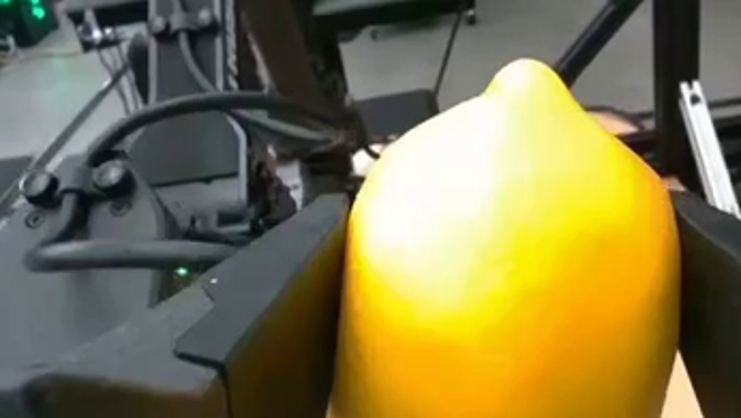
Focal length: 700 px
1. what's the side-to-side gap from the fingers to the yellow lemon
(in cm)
0.3 left
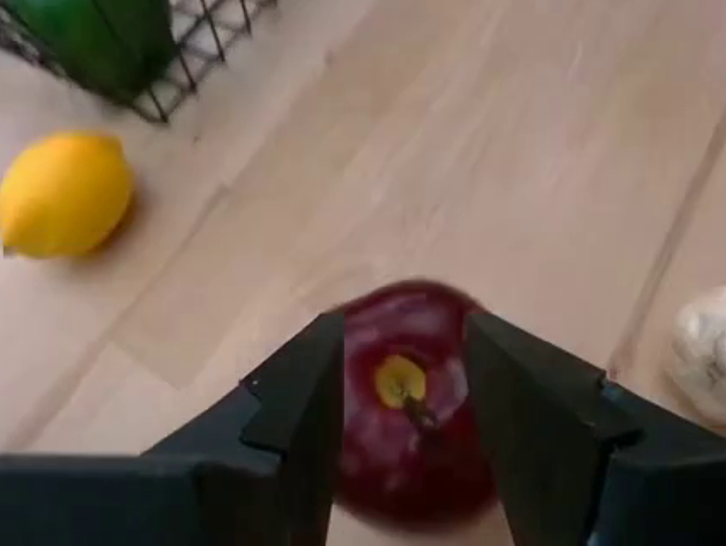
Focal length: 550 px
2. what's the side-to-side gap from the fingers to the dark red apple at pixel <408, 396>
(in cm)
0.5 right
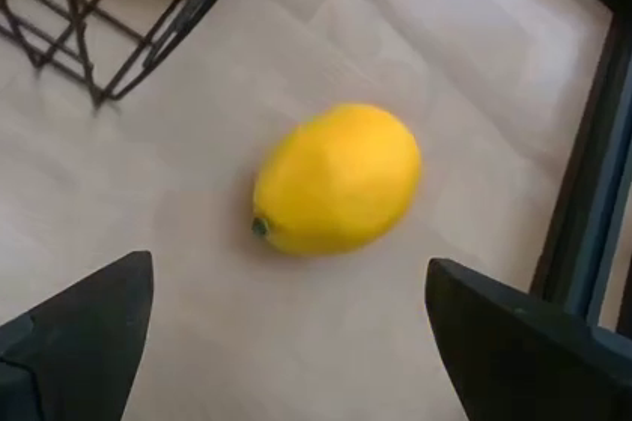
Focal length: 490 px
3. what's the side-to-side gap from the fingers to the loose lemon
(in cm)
1.7 right
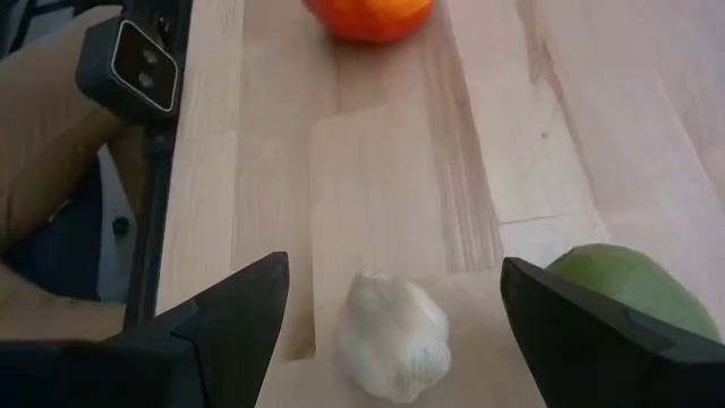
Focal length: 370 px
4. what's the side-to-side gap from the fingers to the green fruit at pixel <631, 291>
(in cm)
7.7 right
